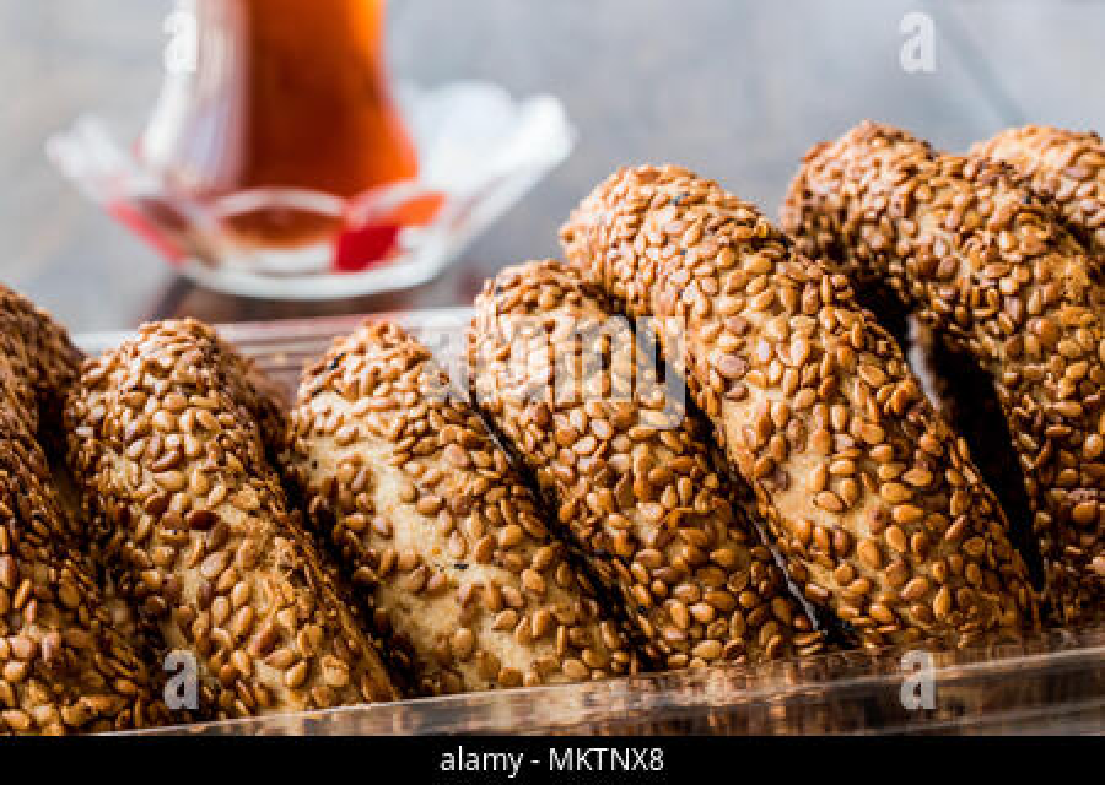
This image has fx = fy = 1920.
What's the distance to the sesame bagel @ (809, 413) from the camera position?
8.0 inches.

